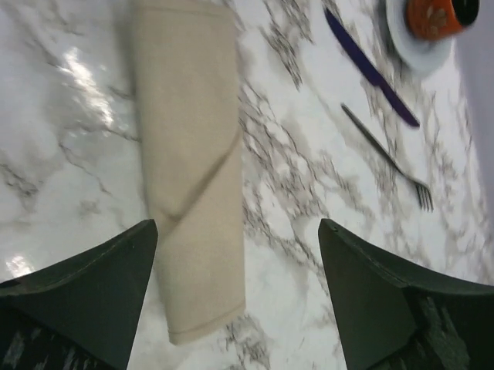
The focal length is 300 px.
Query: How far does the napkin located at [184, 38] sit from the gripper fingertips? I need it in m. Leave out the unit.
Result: 0.159
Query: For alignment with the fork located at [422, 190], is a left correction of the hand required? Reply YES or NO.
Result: NO.
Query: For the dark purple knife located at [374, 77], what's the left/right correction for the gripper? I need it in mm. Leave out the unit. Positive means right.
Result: 168
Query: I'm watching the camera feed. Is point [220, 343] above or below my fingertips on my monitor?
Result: Below.
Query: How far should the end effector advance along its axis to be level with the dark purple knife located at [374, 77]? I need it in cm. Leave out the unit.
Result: 27.2
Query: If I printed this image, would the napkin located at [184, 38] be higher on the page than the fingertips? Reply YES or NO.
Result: YES.
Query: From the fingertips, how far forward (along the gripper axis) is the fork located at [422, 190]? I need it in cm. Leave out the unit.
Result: 20.2
